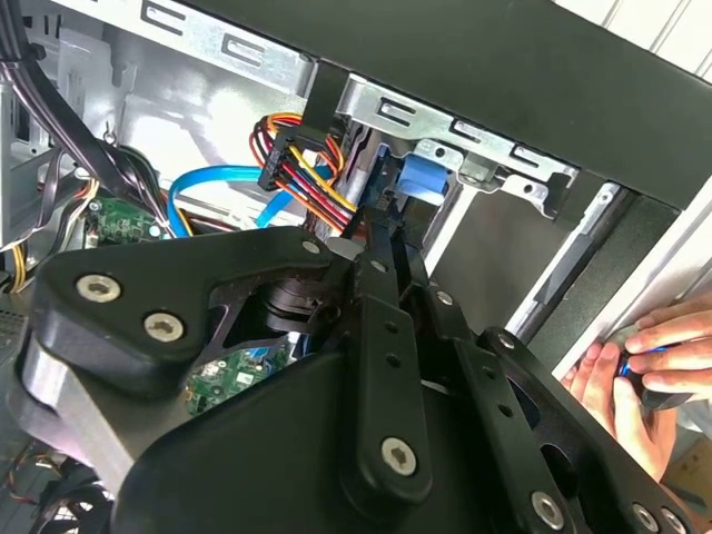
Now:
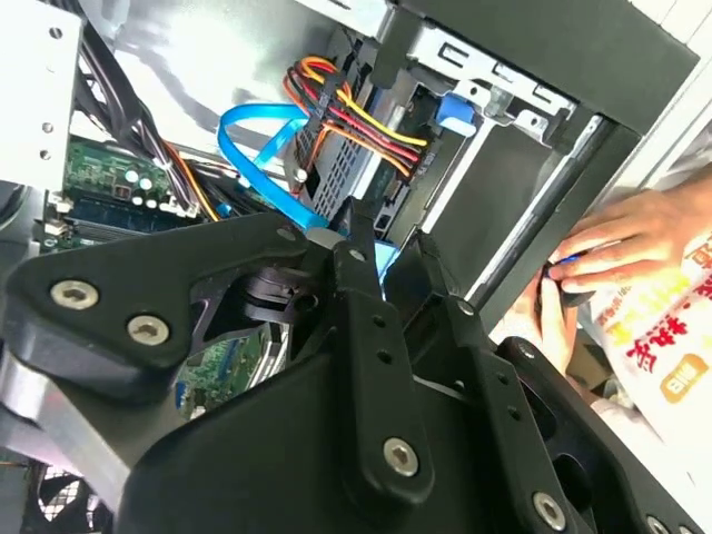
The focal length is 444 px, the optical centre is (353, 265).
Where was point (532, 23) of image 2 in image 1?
[491, 72]
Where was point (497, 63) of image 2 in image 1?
[455, 121]
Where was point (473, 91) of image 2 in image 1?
[439, 153]
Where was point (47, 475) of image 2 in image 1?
[56, 516]
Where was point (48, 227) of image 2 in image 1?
hidden
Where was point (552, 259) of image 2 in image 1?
[632, 349]
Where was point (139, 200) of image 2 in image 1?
hidden
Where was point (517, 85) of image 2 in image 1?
[486, 145]
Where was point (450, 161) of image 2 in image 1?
[424, 234]
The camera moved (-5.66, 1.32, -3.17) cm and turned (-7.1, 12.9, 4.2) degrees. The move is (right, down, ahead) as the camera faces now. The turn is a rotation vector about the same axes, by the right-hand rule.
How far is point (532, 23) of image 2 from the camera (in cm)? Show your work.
Same point in image 1: (491, 72)
Lens distortion: small
Without the rotation = (491, 72) rotated by (7.1, -12.9, -4.2) degrees = (376, 6)
Shift in x = 376 - 532 = -156 px
Pixels from centre = 376 - 353 = 23 px
Depth = (focal length * move right - pixels from centre * move ahead) / shift = (444 * (-5.66) - 23 * (-3.17)) / (-156) = (-2513.04 - (-72.91)) / (-156) = -2440.13 / (-156) = 15.6 cm
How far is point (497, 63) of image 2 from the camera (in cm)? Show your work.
Same point in image 1: (455, 121)
Lens distortion: small
Without the rotation = (455, 121) rotated by (7.1, -12.9, -4.2) degrees = (343, 58)
Shift in x = 343 - 497 = -154 px
Pixels from centre = 343 - 353 = -10 px
Depth = (focal length * move right - pixels from centre * move ahead) / shift = (444 * (-5.66) - (-10) * (-3.17)) / (-154) = (-2513.04 - 31.7) / (-154) = -2544.74 / (-154) = 16.5 cm
